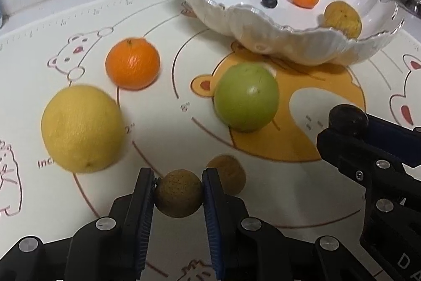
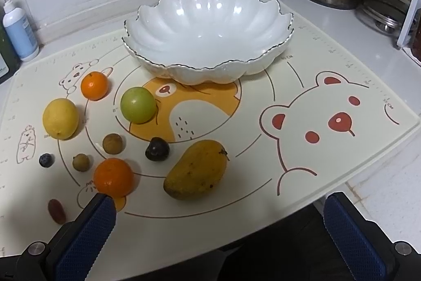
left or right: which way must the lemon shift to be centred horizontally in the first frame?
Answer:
Right.
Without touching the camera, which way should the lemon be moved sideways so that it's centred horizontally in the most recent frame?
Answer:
Right.
